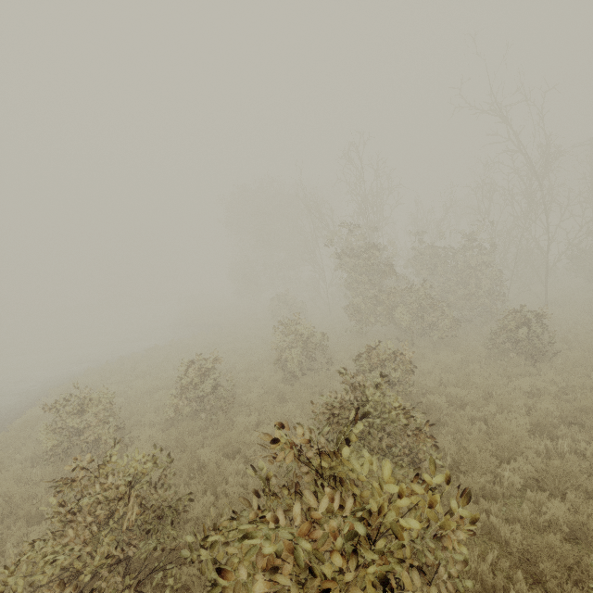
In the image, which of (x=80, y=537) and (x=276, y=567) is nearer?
(x=276, y=567)

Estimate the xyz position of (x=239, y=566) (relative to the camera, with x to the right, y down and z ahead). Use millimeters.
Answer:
(-391, 1852, 2033)

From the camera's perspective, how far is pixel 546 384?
8.49 m

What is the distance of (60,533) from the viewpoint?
4.04m

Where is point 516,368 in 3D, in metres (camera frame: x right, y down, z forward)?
(7.72, 2.52, 10.41)

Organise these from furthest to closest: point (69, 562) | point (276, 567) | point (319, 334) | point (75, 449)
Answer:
point (319, 334)
point (75, 449)
point (69, 562)
point (276, 567)

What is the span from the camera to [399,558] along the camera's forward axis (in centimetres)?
224

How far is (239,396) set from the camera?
428 inches

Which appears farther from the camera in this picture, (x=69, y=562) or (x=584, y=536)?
(x=584, y=536)

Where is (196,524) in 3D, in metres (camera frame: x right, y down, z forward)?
(-1.83, 4.19, 5.44)

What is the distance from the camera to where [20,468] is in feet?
24.1

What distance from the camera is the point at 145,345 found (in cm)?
2350

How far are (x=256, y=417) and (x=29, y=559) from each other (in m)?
5.45

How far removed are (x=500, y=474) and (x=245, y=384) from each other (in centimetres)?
793

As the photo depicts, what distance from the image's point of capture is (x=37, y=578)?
365 centimetres

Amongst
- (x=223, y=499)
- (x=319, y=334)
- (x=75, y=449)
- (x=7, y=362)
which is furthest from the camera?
(x=7, y=362)

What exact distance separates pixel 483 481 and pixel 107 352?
24698mm

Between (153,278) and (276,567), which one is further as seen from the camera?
(153,278)

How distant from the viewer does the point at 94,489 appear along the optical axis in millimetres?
4332

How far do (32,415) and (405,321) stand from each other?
15454mm
